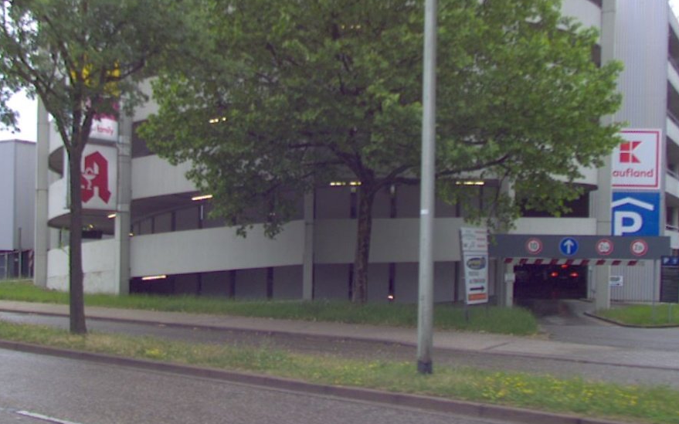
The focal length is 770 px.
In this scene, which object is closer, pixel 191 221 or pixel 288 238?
pixel 288 238

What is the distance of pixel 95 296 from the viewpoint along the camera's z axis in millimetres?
29309

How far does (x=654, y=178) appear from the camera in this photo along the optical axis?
40.9m

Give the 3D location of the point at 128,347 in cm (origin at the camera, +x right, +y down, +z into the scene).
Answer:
(-359, 224, 1271)

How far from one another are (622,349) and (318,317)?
25.4 feet

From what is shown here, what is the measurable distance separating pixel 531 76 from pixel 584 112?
1.45m

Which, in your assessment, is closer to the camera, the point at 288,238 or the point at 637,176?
the point at 288,238

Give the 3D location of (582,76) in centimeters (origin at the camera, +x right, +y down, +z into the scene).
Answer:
(629, -346, 2126)

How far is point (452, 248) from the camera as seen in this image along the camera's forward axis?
1094 inches

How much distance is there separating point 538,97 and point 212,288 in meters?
18.2

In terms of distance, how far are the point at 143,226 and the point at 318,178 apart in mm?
14538

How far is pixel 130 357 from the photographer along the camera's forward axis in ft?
39.0

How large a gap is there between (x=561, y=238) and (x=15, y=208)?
3474 cm

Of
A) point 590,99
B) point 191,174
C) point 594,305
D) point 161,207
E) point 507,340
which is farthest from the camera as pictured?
point 594,305

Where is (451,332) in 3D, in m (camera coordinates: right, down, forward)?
(2.45, 2.63, 17.49)

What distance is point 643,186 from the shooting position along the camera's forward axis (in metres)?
40.9

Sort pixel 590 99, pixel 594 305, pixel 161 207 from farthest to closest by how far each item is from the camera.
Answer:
pixel 594 305 → pixel 161 207 → pixel 590 99

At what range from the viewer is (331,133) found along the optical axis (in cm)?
2011

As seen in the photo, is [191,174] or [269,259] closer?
[191,174]

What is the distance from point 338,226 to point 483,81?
26.0ft

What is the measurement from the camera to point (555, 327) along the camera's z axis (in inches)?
825

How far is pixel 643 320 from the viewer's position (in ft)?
92.3

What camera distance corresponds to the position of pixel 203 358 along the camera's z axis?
1169 cm
